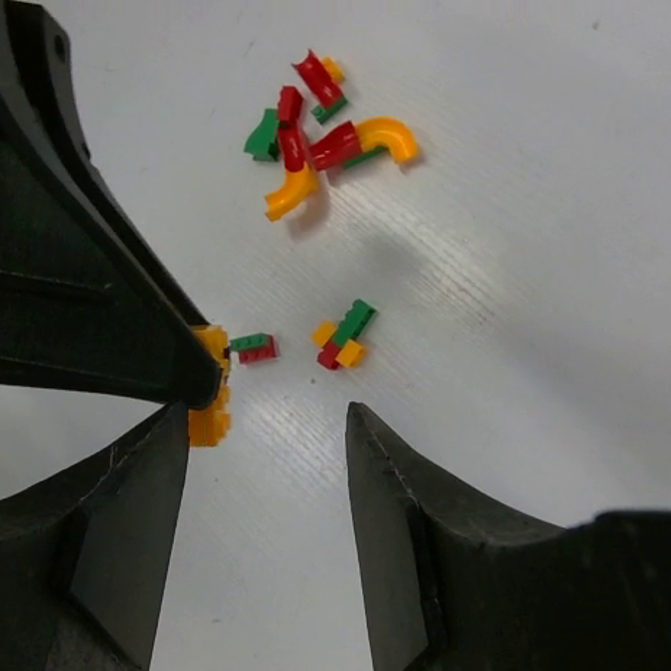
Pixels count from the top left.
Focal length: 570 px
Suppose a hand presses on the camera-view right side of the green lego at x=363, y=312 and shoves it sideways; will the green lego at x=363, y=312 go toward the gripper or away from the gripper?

Toward the gripper.

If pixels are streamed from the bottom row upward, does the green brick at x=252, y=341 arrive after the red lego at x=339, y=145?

No.

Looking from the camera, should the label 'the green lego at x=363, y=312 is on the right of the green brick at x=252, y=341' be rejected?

No.

